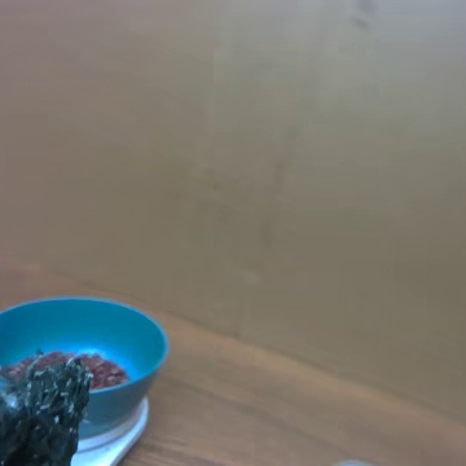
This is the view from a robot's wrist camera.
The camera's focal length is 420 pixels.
How far is the white scale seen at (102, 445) from my fingertips? Answer: 37.0 cm
tcp to the bowl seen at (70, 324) along the approach axis, how far Answer: 30.5 cm
How far must I translate sideways so my jaws align with the bowl? Answer: left 24.8 cm
